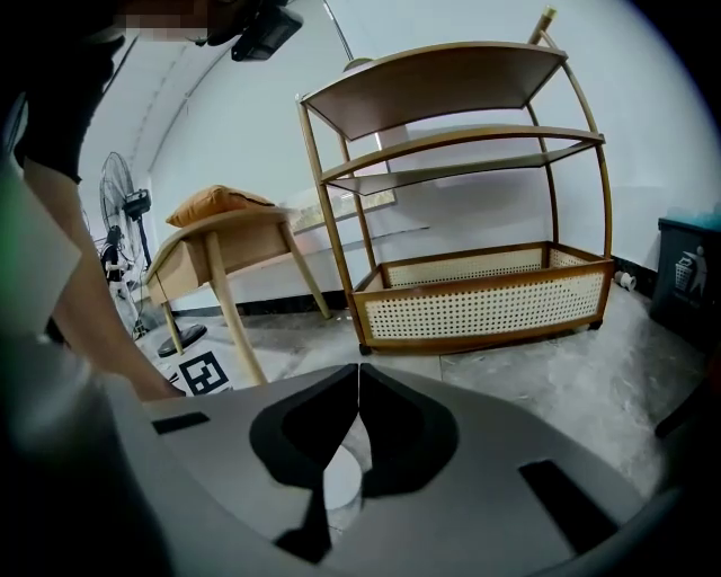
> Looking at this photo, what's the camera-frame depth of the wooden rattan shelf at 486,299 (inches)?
About 11.4 inches from the camera.
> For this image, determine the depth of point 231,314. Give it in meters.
It's roughly 0.341 meters from the lens.
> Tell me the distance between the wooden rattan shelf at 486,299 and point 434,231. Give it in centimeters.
They're about 33.4 centimeters apart.
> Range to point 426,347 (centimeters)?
Around 37.0 centimeters.
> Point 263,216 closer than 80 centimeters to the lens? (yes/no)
Yes
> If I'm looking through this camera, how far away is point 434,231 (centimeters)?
It's about 54.9 centimeters away.
